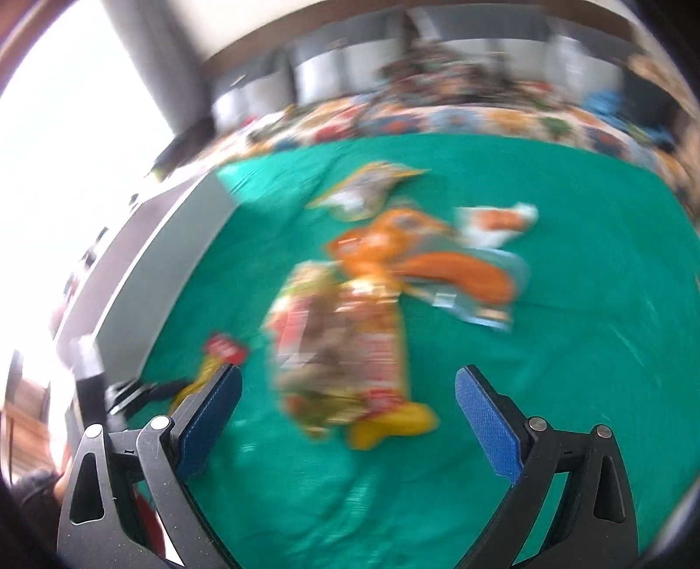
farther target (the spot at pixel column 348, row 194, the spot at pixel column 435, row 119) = the spot at pixel column 435, row 119
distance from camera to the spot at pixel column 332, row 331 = 217 millimeters
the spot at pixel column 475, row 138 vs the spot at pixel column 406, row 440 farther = the spot at pixel column 475, row 138
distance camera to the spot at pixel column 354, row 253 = 287 millimeters
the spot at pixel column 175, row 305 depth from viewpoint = 357 millimeters
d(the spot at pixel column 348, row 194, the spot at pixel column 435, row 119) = 549 millimeters
